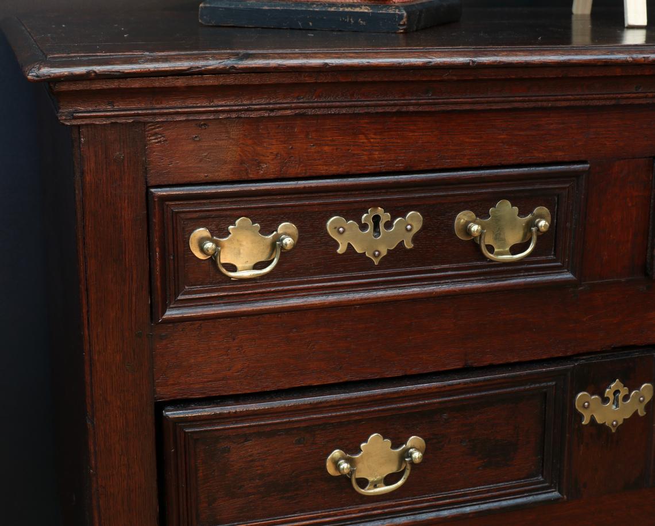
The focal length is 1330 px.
Operator: Among the upper drawer @ <379, 246> and the polished brass hardware @ <243, 248>, which one is larger lengthwise?
Robot: upper drawer
Operator: Give the depth of the brass escutcheon plate @ <374, 233> relative to the camera. Measure in metres. Round it. Number only.
Robot: 1.2
